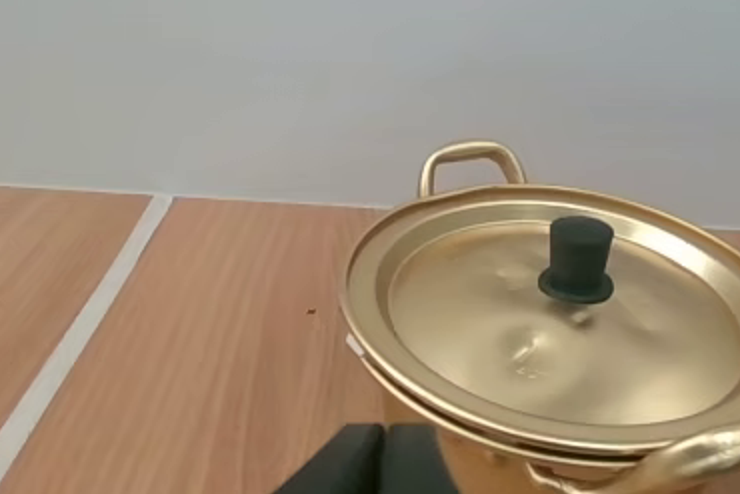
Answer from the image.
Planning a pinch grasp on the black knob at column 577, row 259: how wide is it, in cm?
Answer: 2.1
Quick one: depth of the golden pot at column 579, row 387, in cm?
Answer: 24.7
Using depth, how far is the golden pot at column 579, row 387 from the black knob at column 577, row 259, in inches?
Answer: 2.0
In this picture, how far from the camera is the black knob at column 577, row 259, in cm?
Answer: 27.6
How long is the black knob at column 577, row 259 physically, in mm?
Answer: 33
